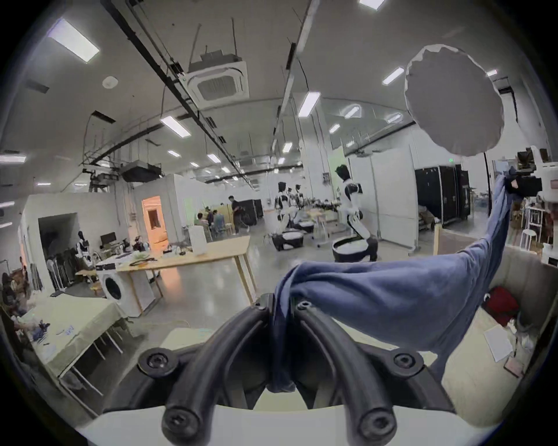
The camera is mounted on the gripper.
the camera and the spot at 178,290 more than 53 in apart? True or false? true
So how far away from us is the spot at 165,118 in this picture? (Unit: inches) Roughly 99.1 in from the viewpoint.
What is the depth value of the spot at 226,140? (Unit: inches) It's 318.8 in away.
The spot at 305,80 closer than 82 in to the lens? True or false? false
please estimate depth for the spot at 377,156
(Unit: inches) Roughly 103.5 in.
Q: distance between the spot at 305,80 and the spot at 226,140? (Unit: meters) Straight line: 5.487 m.
